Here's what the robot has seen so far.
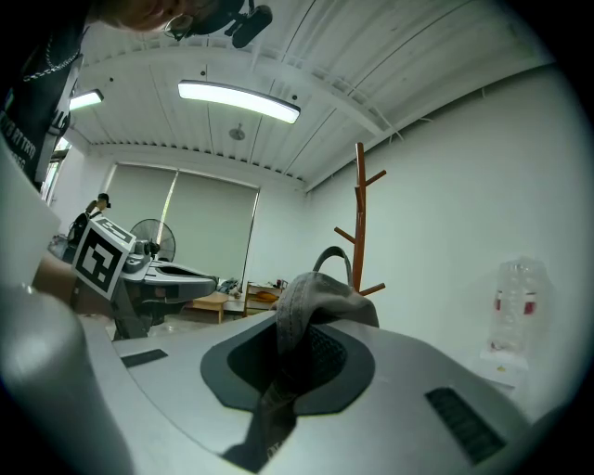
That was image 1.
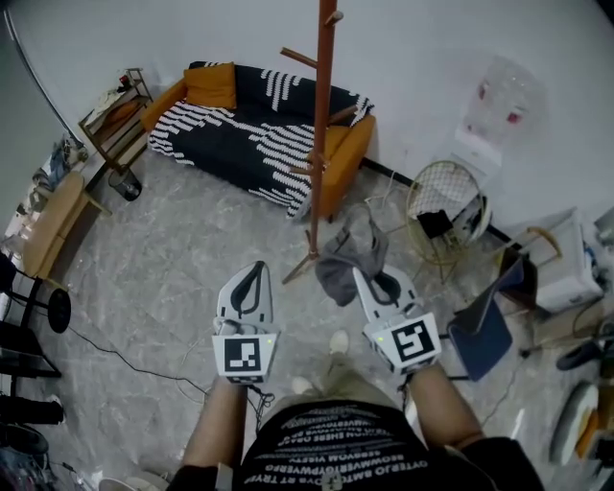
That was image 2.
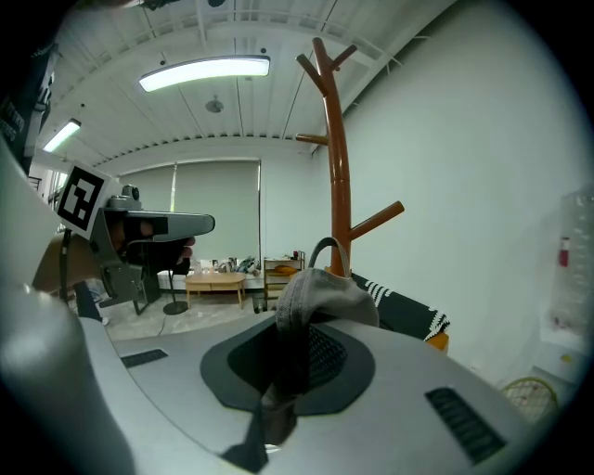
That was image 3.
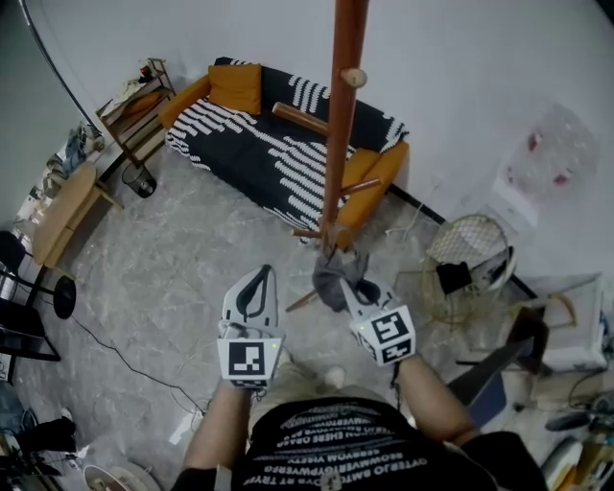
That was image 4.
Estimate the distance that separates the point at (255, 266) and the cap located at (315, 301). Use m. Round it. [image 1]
My estimate is 2.6m.

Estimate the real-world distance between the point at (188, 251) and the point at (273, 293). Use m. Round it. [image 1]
I'd say 1.7m.

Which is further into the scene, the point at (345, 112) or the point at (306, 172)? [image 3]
The point at (306, 172), I'd say.

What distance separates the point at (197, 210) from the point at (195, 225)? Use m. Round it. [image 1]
approx 0.3m

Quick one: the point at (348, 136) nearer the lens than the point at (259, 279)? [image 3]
Yep

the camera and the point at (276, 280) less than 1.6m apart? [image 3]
Nope

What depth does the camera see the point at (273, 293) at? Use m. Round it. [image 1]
Around 2.4m.

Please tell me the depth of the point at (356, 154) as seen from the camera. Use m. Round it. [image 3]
Its depth is about 1.4m.

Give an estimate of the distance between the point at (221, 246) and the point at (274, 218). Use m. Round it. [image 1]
Just about 1.1m.

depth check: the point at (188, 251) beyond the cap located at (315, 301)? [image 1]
Yep

